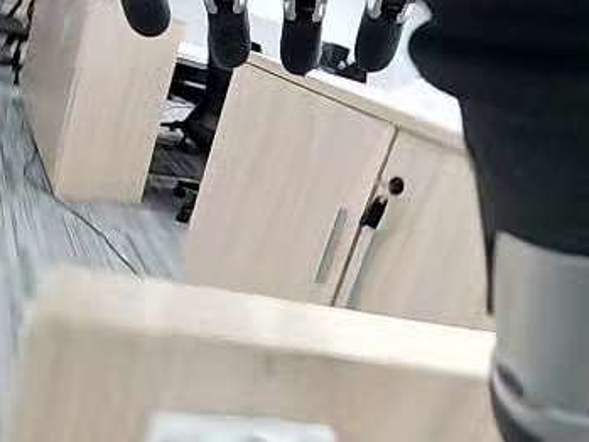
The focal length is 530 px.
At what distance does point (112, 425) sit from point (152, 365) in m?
0.016

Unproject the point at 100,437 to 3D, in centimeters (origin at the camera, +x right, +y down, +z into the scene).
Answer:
(-4.4, 4.9, 12.3)

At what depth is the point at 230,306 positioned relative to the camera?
127mm

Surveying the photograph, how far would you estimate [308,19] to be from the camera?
172 mm

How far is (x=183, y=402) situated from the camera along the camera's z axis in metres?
0.122

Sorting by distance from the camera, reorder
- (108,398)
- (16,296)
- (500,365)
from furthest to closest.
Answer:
(16,296) → (108,398) → (500,365)

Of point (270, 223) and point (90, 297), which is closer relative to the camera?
point (90, 297)

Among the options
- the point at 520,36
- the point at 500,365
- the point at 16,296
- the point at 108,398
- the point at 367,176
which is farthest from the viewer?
the point at 16,296

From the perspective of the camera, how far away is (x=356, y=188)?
2.009 feet

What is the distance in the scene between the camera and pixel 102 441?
0.123 m

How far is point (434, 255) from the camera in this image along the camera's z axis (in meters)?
0.517

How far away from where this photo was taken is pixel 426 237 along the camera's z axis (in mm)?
529

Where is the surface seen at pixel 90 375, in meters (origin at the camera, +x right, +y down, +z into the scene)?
(-0.048, 0.036, 0.124)

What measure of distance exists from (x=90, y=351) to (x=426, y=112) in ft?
1.610

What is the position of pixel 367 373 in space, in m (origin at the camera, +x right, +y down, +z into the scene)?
(0.017, 0.035, 0.129)

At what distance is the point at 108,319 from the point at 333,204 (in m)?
0.524

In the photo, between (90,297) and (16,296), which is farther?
(16,296)

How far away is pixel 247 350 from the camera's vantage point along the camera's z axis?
0.408 ft

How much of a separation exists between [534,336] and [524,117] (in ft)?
0.119

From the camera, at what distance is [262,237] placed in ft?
2.448

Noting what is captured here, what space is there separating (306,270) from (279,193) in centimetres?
12.5

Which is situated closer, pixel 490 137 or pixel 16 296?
pixel 490 137

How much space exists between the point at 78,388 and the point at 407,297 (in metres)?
0.443
